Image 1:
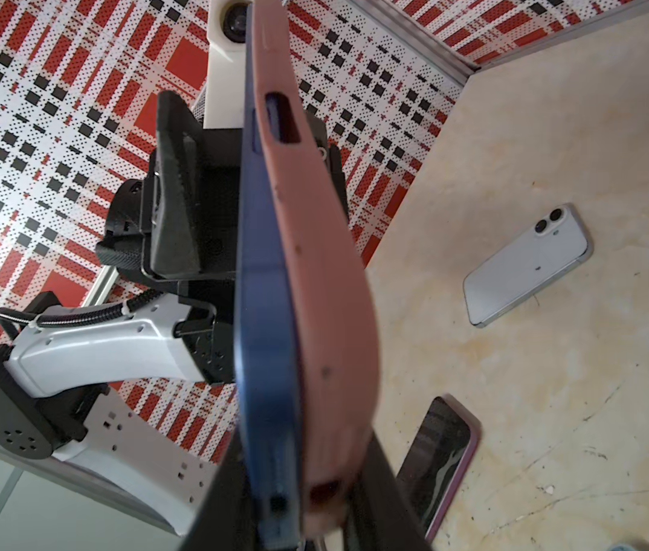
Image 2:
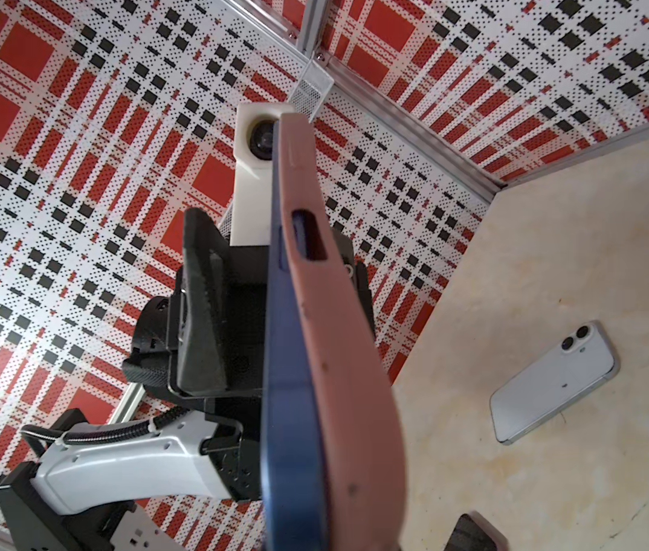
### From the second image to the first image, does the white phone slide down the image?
no

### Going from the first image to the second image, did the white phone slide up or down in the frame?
down

